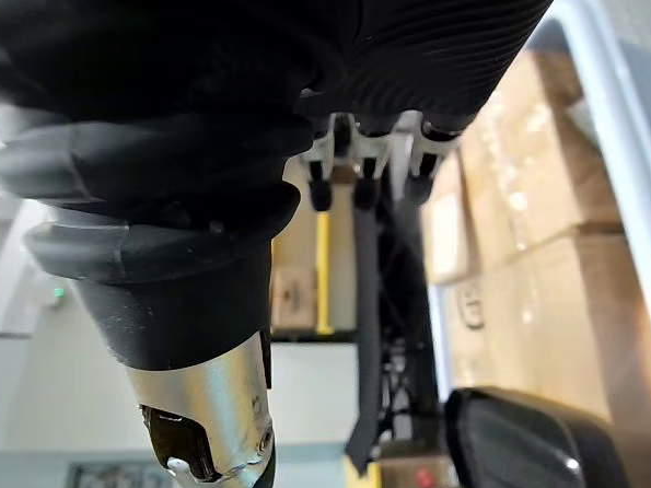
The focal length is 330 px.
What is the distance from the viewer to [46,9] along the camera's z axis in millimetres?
42

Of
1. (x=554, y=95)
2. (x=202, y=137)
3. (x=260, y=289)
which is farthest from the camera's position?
(x=554, y=95)

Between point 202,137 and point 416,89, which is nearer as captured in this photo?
point 202,137

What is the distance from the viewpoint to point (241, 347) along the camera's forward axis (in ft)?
0.242

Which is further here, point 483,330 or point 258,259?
point 483,330

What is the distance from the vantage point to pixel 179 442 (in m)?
0.074

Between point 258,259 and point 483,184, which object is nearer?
point 258,259

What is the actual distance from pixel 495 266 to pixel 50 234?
1.483 feet

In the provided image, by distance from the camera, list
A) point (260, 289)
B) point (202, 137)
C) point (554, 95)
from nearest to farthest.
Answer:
1. point (202, 137)
2. point (260, 289)
3. point (554, 95)

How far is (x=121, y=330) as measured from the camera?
62mm

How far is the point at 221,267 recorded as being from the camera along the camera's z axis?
0.198 ft

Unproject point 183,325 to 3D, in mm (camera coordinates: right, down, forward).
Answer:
(-27, 16, 63)

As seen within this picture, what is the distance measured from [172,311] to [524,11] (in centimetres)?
8.9

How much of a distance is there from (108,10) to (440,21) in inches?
2.21

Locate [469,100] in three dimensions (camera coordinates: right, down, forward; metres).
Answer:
(0.040, -0.040, 0.092)

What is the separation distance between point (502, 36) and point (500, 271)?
392 millimetres

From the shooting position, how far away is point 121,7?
0.137 ft

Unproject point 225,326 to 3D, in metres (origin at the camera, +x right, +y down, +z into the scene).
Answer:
(-0.020, 0.017, 0.068)

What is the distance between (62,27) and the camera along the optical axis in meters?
0.042

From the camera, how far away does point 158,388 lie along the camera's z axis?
0.224ft

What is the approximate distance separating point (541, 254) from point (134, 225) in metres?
0.382

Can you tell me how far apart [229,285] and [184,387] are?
25 millimetres

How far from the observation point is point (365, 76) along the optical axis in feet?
0.254
